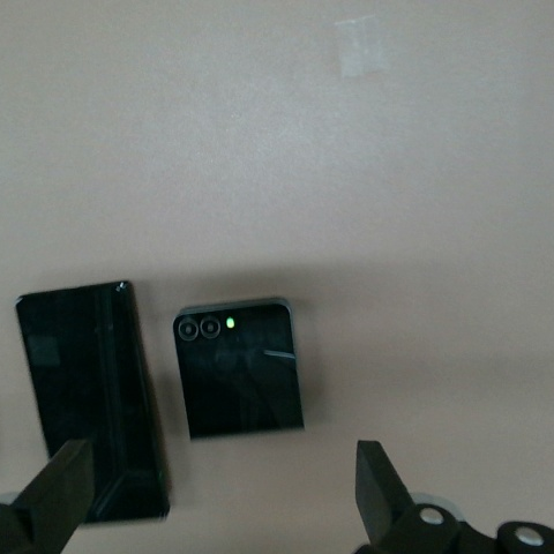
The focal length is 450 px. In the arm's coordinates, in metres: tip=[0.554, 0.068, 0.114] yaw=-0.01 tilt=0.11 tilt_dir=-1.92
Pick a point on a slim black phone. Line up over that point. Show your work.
Slim black phone: at (234, 346)
Going straight down, the gripper lands at: (242, 350)
Gap right in the picture ≈ -0.005 m
Gap up in the picture ≈ 0.002 m
Picture right, in the arm's axes = (cos(yaw), sin(yaw)) = (cos(-0.01), sin(-0.01)) = (1.000, -0.010)
Picture up, in the arm's axes = (-sin(yaw), cos(yaw)) = (0.010, 1.000)
Move = gap right * picture right + gap up * picture up = -0.005 * (1.000, -0.010) + 0.002 * (0.010, 1.000) = (-0.005, 0.002) m
New position = tip + move = (0.554, 0.068) + (-0.005, 0.002) = (0.549, 0.070) m
Distance to move = sqrt((-0.005)^2 + 0.002^2) = 0.005 m
Already lined up (within 0.02 m)? 0.005 < 0.02, so yes
